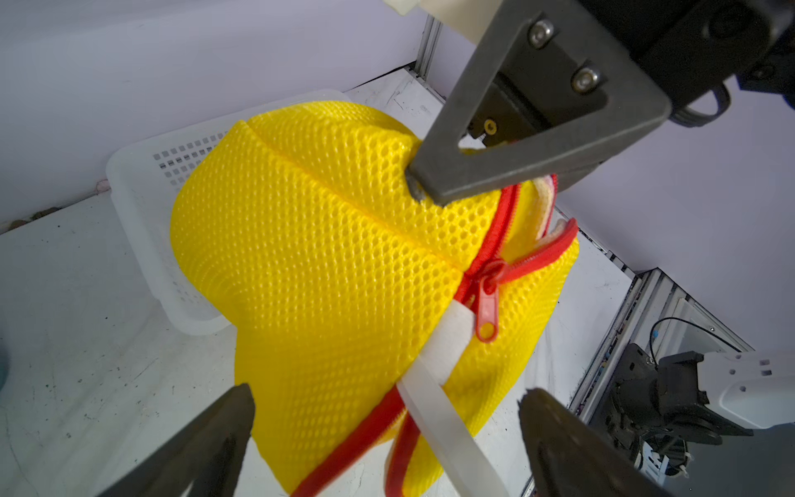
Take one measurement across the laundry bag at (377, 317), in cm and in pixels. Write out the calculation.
Actual size ≈ 16.0 cm
Edge pixels: (171, 242), (522, 371)
Apparent size = √((522 − 171)² + (371 − 242)²) = 374 px
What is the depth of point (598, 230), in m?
0.65
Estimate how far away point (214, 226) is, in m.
0.12
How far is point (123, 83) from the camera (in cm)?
36.1
